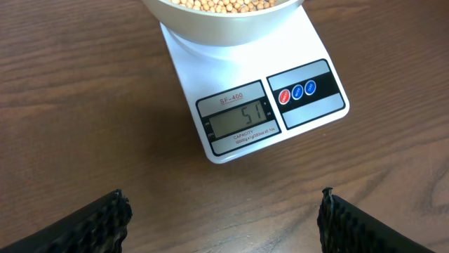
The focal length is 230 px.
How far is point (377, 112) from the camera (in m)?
0.244
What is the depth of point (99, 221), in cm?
7.7
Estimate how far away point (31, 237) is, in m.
0.058
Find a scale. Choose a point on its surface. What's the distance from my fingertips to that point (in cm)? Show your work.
Where the fingertips would meet: at (224, 207), depth ≈ 9.5 cm
Scale: at (264, 91), depth ≈ 22.1 cm
Forward = object depth - fingertip depth = 22.1 - 9.5 = 12.6 cm
Right of the fingertips ≈ 3.7 cm
Down from the fingertips ≈ -6.8 cm
Total distance = √(forward² + right² + down²) = √(12.6² + 3.7² + (-6.8)²) = 14.8 cm
